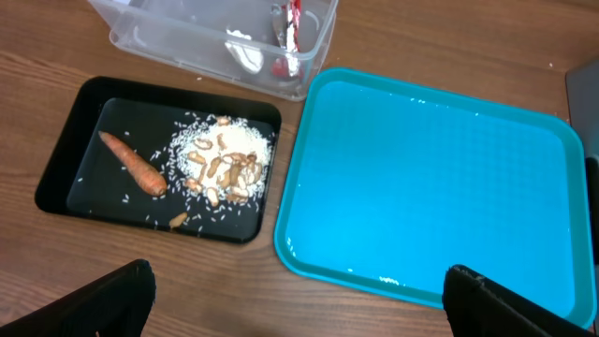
remaining stroke from fingertips to the small orange carrot near (144, 173):
0.270 metres
L/R offset from the gripper to the small orange carrot near (144, 173):
left 0.197 metres
gripper approach offset of the black tray near (122, 107):
0.355 metres
the black tray near (122, 107) L/R of the jaws:
left
